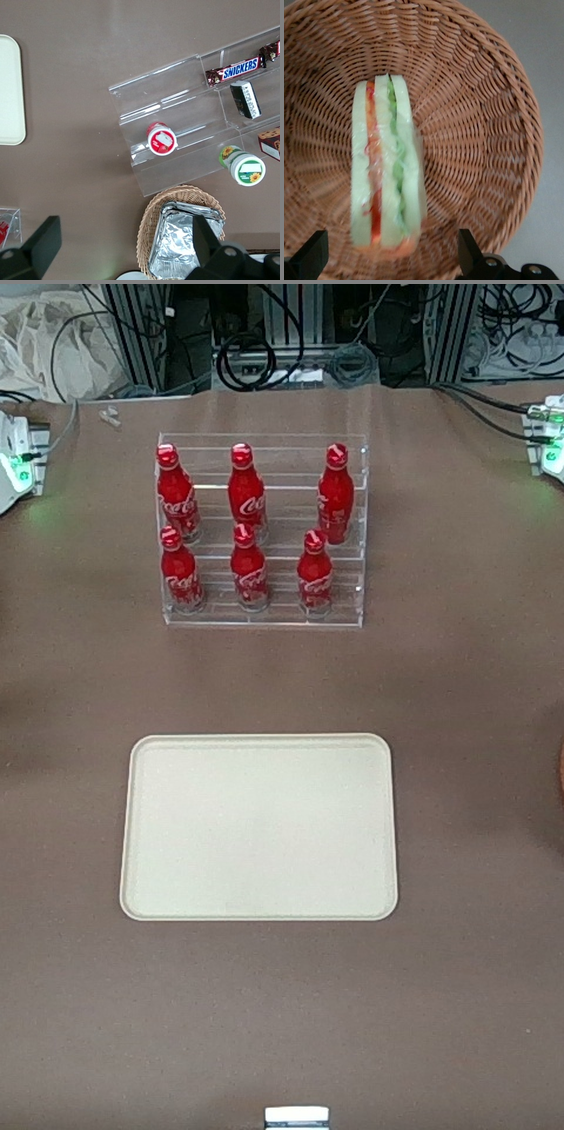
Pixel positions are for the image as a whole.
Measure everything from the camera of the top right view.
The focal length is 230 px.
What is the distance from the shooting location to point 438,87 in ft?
0.766

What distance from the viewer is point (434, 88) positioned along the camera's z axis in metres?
0.234

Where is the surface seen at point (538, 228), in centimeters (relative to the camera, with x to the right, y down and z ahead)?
(13.6, 10.5, 26.5)

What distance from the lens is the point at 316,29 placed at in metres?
0.192

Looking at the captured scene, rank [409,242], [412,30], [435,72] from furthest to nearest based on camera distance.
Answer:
[435,72] > [412,30] > [409,242]

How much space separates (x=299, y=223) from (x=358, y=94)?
0.472 feet

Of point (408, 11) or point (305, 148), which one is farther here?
point (305, 148)

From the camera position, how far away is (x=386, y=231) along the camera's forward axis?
0.181 meters

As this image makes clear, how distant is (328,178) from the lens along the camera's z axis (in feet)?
0.796

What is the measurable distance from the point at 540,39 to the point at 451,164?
0.539 ft

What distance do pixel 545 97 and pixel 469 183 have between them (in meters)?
0.126

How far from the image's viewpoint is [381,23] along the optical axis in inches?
7.98

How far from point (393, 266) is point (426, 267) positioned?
0.113 feet

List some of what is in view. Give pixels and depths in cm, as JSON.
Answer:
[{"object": "sandwich", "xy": [386, 169], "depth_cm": 18.0}, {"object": "basket", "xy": [487, 116], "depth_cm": 22.9}]

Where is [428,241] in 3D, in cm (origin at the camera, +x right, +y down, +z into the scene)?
(0.5, 11.2, 24.6)

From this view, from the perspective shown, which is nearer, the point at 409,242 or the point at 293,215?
the point at 409,242

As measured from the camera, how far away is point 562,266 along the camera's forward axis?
0.271 m

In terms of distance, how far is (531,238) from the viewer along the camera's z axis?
266mm
